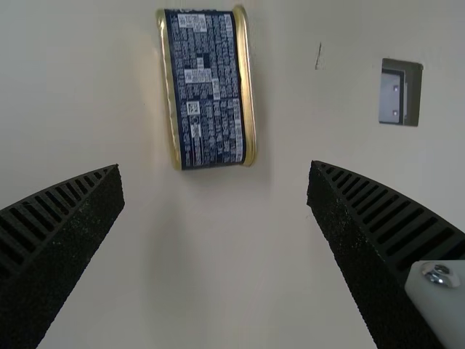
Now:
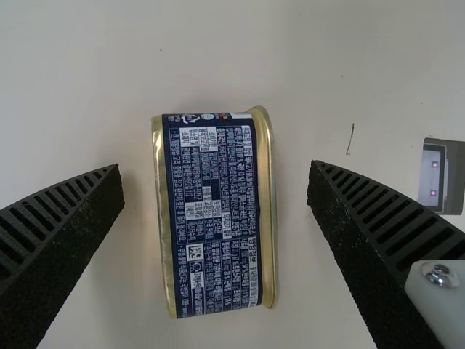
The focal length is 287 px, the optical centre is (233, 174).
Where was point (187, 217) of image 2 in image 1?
[186, 81]
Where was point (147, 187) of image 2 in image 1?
[152, 90]
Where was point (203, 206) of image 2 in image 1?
[198, 72]
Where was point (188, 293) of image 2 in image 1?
[189, 141]
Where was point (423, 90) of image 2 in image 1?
[380, 20]
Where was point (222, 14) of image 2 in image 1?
out of view
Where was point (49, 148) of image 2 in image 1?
[74, 55]
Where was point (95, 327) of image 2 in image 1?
hidden
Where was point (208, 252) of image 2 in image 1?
[203, 109]
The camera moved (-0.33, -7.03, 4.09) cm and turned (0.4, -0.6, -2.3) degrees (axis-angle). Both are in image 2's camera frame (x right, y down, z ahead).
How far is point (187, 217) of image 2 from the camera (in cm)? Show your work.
Match in image 1: (186, 81)
Lens distortion: small
With the camera's turn undone = (186, 81) rotated by (-0.4, 0.6, 2.3) degrees = (193, 82)
Parallax in y = 82 − 217 = -135 px
Pixels from centre = 82 − 174 = -92 px
Depth = (focal length × move down − pixels from centre × move ahead) / parallax = (287 × (-7.03) − (-92) × 4.09) / (-135) = (-2017.61 − (-376.28)) / (-135) = -1641.33 / (-135) = 12.2 cm
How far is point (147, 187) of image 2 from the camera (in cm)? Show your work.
Match in image 1: (152, 90)
Lens distortion: small
With the camera's turn undone = (152, 90) rotated by (-0.4, 0.6, 2.3) degrees = (159, 89)
Parallax in y = 89 − 187 = -98 px
Pixels from centre = 89 − 174 = -85 px
Depth = (focal length × move down − pixels from centre × move ahead) / parallax = (287 × (-7.03) − (-85) × 4.09) / (-98) = (-2017.61 − (-347.65)) / (-98) = -1669.96 / (-98) = 17.0 cm
